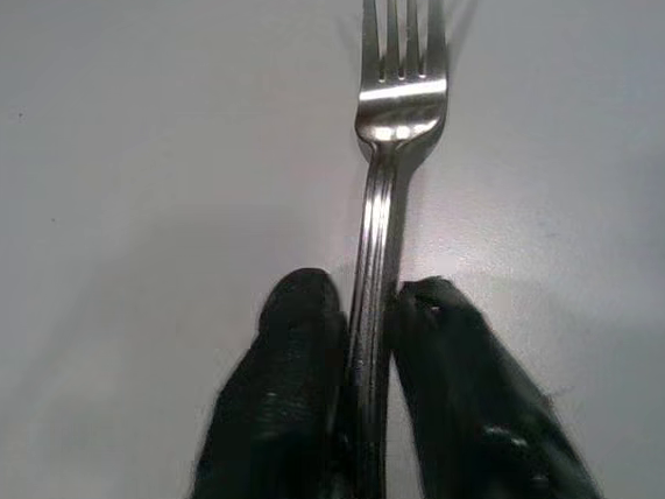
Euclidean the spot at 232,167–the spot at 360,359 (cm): 7.2
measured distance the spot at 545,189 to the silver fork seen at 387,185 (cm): 3.7
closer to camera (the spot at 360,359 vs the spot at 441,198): spot at 360,359
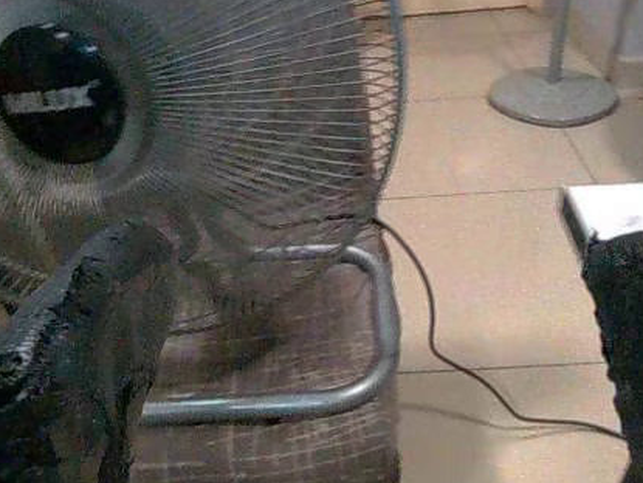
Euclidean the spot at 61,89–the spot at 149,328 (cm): 30.1
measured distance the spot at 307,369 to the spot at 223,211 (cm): 17.5
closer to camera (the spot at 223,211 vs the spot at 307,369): spot at 223,211
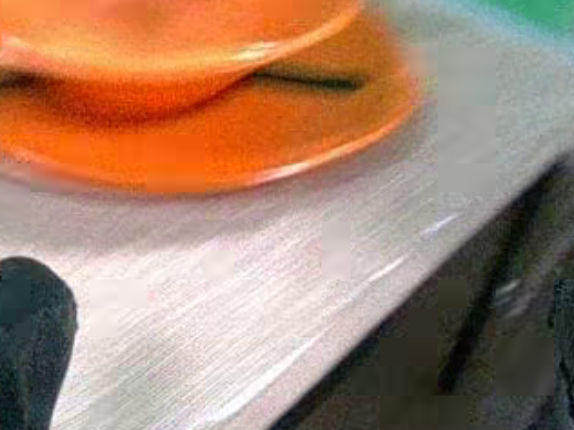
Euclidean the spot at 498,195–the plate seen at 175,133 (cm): 13.7
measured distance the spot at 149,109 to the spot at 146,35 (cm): 4.5
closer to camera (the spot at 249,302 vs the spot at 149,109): spot at 249,302
